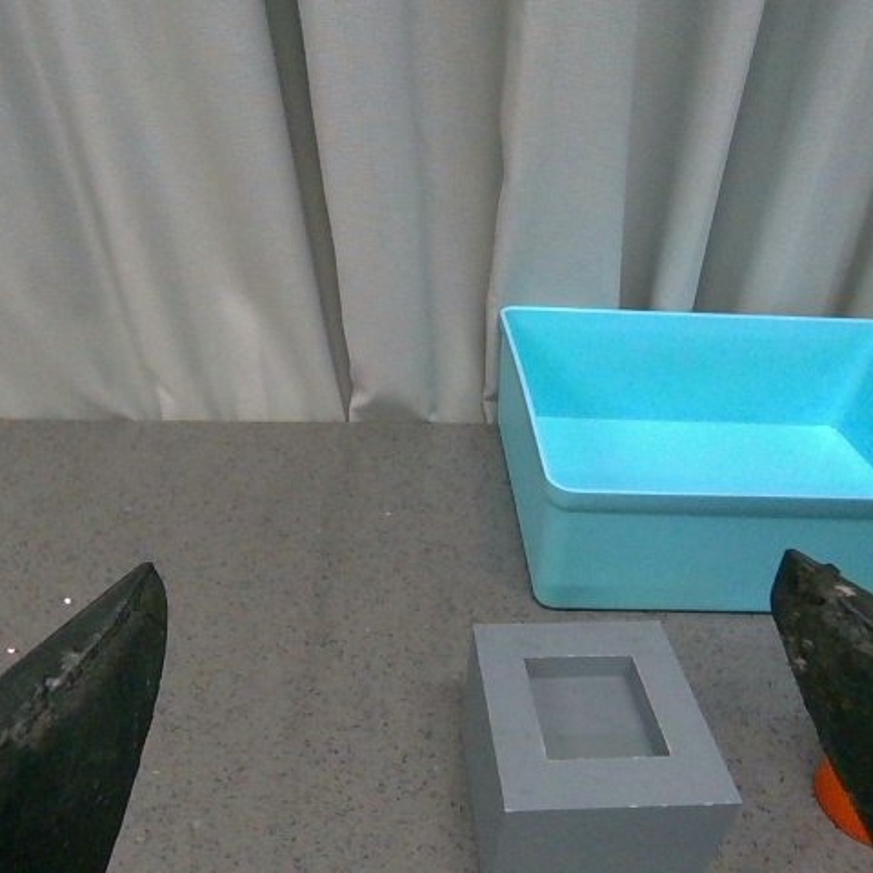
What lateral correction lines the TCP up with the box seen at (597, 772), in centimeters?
right 6.9 centimeters
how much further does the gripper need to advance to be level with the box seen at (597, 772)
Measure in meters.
0.099 meters
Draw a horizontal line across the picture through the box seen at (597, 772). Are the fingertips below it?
no
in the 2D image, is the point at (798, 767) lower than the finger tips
yes
